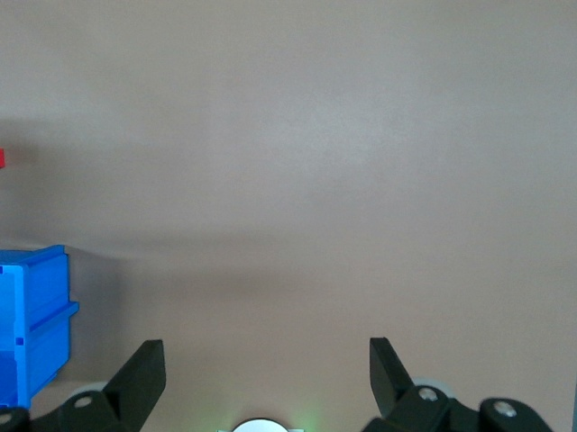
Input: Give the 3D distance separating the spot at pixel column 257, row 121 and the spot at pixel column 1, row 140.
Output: approx 0.492 meters
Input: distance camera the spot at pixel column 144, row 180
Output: Somewhere near 0.675 meters.
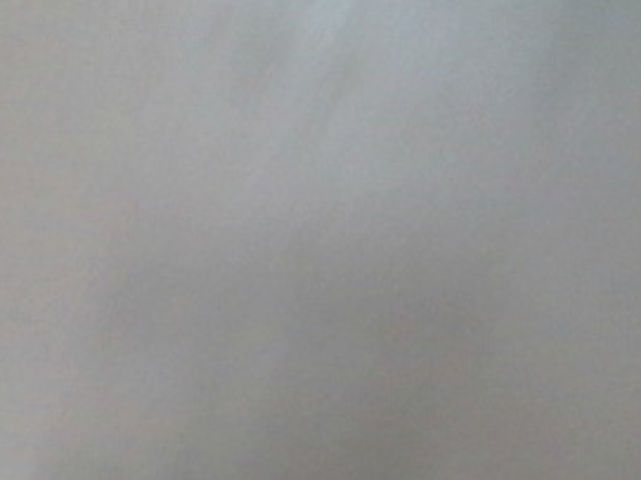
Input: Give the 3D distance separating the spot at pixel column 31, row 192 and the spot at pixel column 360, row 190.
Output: approx 0.121 meters
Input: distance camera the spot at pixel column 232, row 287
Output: Somewhere near 0.336 meters.
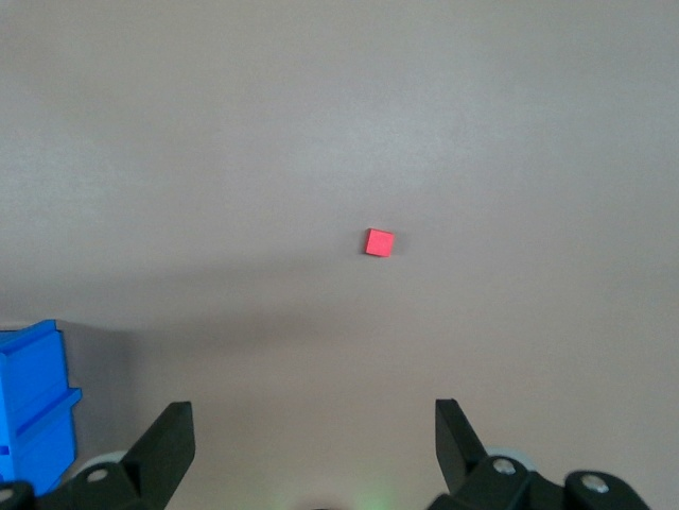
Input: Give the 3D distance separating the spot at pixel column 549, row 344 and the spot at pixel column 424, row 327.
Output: approx 0.210 meters
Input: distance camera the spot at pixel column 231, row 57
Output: Somewhere near 0.595 meters.
